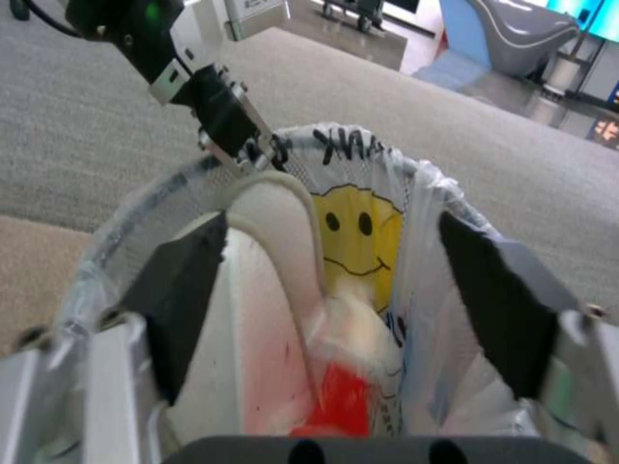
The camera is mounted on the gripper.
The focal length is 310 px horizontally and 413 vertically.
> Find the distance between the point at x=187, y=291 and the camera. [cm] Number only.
9.6
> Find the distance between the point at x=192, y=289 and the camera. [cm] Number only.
10.0
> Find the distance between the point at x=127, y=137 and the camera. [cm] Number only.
78.3
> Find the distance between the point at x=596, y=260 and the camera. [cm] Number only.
111.8
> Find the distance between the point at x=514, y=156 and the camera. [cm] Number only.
180.1
